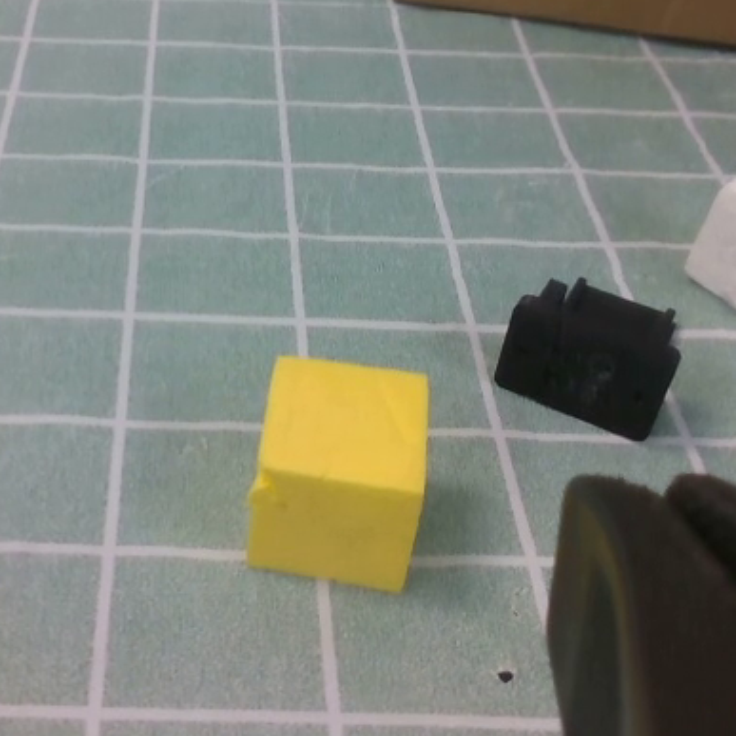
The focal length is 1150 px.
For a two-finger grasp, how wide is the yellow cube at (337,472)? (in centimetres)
3.5 cm

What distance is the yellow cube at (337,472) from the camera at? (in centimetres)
23.7 cm

